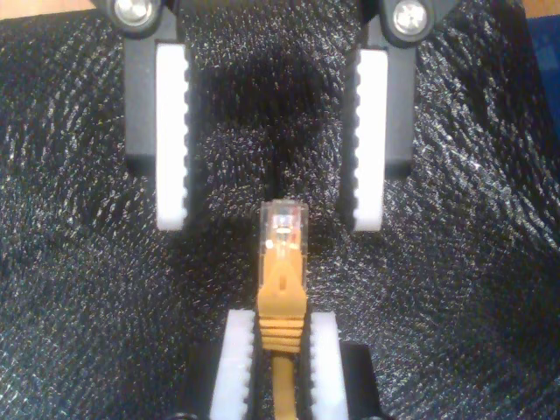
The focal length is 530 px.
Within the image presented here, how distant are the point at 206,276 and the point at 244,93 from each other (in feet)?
0.526

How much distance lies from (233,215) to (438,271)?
0.174 meters

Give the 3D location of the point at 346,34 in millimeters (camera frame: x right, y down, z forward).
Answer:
(53, -155, 477)

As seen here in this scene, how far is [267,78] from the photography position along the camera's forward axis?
465 millimetres

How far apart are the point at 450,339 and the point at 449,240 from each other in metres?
0.080

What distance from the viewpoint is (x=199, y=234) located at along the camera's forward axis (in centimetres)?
43.5

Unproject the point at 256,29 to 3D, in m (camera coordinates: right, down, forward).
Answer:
(-0.026, -0.158, 0.473)

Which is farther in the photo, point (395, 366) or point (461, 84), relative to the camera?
point (461, 84)

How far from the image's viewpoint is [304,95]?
0.464 metres

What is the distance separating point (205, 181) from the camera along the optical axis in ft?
1.461

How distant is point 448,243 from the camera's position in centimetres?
44.2

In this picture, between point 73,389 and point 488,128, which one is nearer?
point 73,389

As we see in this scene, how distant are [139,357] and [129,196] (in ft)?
0.423

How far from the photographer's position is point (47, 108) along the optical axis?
0.452 metres

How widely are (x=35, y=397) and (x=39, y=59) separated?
278 millimetres

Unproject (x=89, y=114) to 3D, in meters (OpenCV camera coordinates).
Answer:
(-0.166, -0.079, 0.452)

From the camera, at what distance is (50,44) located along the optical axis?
46.4 cm

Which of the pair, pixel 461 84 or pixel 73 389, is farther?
pixel 461 84

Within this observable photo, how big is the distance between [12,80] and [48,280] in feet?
0.569

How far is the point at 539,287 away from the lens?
43.7 cm

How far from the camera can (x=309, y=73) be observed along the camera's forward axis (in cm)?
46.8
